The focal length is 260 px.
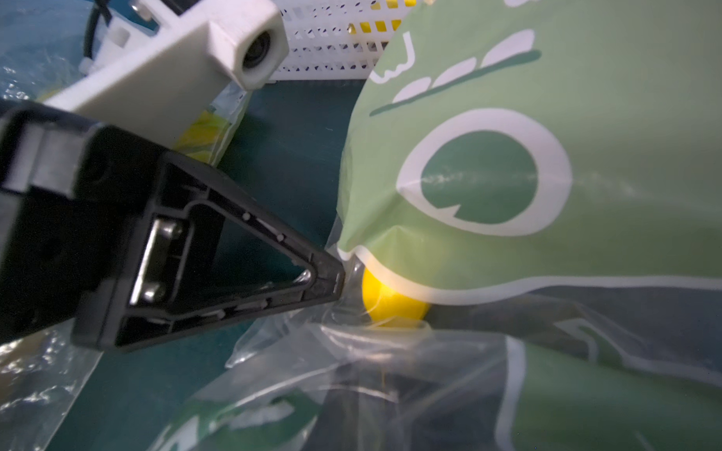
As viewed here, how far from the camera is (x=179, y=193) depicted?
100 mm

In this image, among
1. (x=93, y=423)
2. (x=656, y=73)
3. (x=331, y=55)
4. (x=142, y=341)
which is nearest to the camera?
(x=656, y=73)

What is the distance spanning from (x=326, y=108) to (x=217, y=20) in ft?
0.390

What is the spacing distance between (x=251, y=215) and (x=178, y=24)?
73 mm

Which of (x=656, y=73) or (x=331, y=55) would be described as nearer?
(x=656, y=73)

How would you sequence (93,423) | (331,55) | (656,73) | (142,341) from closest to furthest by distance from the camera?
(656,73)
(142,341)
(93,423)
(331,55)

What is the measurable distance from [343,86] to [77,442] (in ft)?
0.855

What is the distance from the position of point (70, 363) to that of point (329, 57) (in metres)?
0.247

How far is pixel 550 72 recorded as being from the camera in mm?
75

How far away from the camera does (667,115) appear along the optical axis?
0.063 metres

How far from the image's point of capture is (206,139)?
0.196 metres

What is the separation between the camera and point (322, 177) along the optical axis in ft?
0.594

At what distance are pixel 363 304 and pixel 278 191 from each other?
0.103 m

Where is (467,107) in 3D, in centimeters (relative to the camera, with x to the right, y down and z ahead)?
(3.6, -3.7, 8.6)

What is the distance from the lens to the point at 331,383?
7.6 centimetres

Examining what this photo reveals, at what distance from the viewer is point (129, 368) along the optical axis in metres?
0.147

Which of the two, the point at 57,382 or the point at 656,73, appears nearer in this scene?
the point at 656,73

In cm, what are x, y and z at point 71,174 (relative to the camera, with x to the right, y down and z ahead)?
(-7.8, -1.3, 7.1)

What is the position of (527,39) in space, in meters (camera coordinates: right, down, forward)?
(0.053, -0.056, 0.081)

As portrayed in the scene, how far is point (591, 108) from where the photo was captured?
6.9cm

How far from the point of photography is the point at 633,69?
0.067 m

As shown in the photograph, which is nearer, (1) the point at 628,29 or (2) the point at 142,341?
(1) the point at 628,29

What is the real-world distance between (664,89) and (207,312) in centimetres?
15.6
